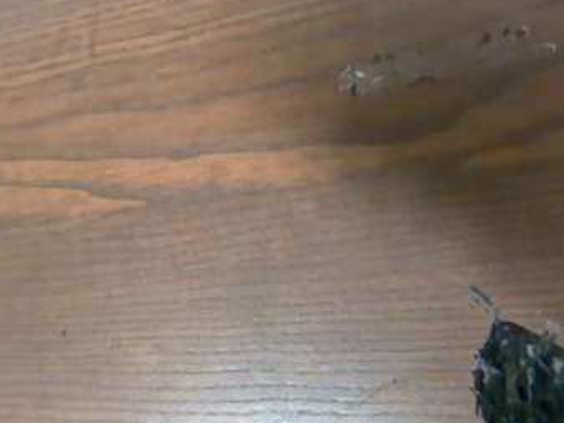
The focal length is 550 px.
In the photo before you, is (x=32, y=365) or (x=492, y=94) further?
(x=32, y=365)

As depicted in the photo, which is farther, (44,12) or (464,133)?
(44,12)

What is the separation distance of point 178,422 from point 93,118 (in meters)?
0.153

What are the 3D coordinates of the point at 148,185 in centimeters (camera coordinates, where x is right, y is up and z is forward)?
(-6.5, 1.3, 25.7)

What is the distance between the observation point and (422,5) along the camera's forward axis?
0.241 m

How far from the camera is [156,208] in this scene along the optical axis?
254 mm

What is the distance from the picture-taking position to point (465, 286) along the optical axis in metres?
0.220

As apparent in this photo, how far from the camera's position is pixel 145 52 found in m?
0.269

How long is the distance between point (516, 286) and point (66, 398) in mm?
199

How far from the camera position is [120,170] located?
262mm

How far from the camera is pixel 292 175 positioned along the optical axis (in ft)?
0.792

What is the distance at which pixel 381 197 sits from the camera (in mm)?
232

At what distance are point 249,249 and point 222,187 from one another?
3.1 cm

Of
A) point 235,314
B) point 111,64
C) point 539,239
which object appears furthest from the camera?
point 111,64

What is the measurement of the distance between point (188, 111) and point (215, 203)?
48 millimetres

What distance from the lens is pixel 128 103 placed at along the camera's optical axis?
26.7 centimetres

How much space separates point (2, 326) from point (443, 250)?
212mm

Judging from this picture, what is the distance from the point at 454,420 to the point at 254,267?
93 millimetres

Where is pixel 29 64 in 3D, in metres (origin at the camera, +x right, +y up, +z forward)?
(-0.142, 0.083, 0.286)

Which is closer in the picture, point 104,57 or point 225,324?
point 225,324

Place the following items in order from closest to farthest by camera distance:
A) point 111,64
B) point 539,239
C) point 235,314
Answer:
point 539,239 < point 235,314 < point 111,64

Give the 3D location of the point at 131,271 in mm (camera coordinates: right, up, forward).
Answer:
(-71, -28, 252)

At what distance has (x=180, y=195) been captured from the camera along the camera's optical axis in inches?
9.93
